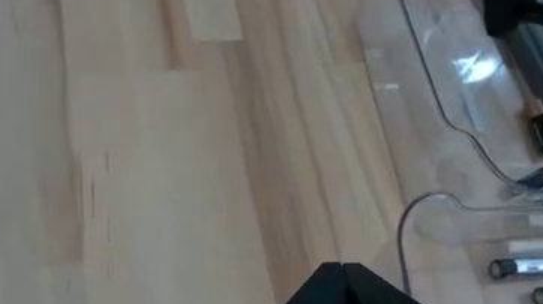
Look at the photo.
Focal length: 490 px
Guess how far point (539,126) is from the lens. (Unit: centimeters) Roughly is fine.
41 cm
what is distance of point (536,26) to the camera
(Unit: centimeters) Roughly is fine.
46 cm
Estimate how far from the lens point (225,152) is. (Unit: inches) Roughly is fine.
14 in
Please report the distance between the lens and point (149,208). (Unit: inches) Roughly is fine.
12 in
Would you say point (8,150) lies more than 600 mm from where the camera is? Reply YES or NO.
NO
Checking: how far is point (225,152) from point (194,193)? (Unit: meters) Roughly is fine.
0.04 m
